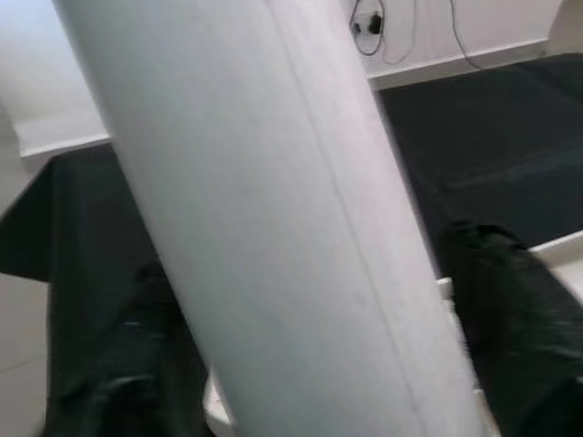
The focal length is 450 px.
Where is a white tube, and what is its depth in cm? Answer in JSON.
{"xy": [212, 38], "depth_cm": 5.4}
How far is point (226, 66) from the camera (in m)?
0.054
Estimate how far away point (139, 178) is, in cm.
6.2
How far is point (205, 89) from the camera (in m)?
0.054
